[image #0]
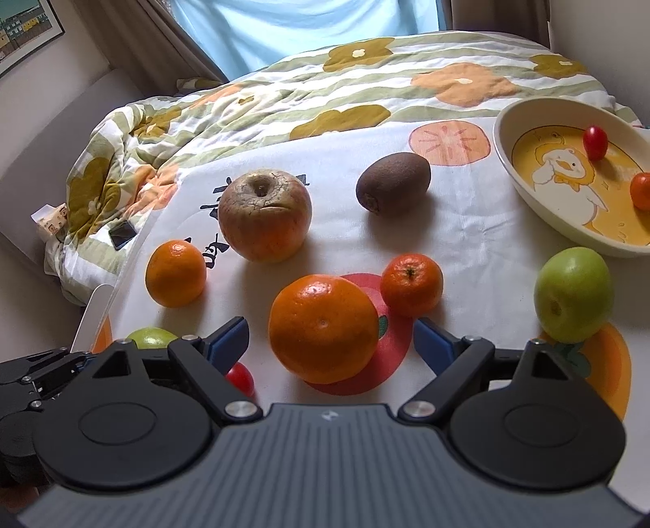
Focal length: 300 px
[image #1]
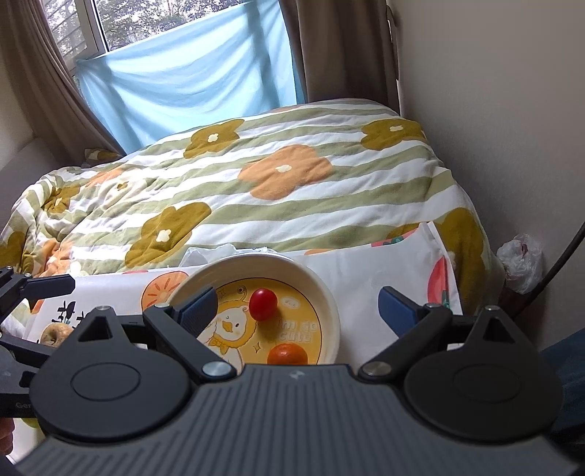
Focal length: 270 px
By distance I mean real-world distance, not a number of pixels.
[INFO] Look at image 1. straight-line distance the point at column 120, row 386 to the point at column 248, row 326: 10.1 inches
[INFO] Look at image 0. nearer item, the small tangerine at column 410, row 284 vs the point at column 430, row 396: the point at column 430, row 396
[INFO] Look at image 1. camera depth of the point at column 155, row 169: 42.2 inches
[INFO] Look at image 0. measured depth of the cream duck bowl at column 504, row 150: 8.3 inches
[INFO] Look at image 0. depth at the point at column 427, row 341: 4.6 inches
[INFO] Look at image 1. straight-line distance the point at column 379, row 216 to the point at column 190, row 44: 53.8 inches
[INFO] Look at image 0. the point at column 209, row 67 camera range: 54.3 inches
